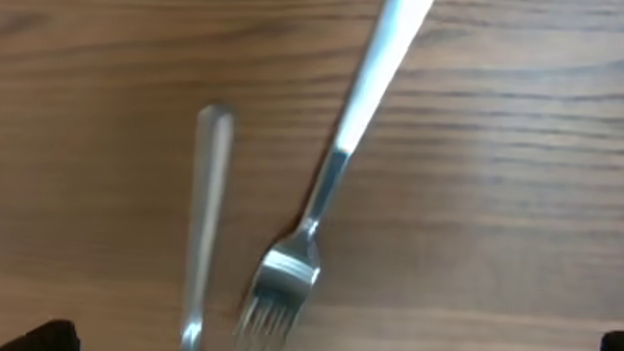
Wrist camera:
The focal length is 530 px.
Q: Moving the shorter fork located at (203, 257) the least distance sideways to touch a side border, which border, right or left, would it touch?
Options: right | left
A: left
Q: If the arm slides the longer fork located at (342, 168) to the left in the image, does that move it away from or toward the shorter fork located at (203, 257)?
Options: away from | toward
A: toward
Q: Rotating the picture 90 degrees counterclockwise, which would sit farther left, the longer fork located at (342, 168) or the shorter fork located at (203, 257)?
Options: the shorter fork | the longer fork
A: the longer fork
